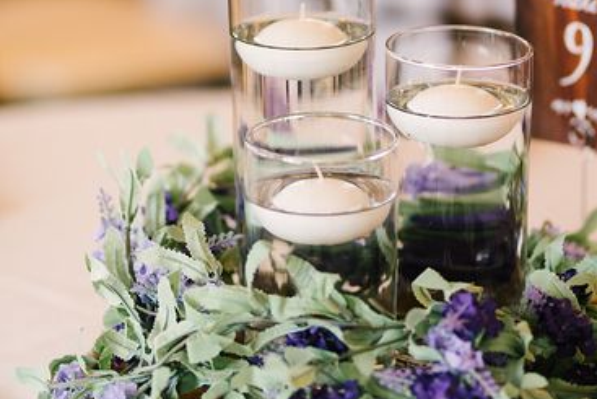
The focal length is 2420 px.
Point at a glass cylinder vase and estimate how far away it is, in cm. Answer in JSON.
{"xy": [461, 153], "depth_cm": 142.8}
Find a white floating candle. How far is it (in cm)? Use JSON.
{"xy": [319, 212], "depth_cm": 134.9}
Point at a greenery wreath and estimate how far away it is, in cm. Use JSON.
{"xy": [361, 350], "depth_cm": 132.1}
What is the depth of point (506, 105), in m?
1.421
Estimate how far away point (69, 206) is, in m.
1.803
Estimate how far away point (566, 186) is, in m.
1.840
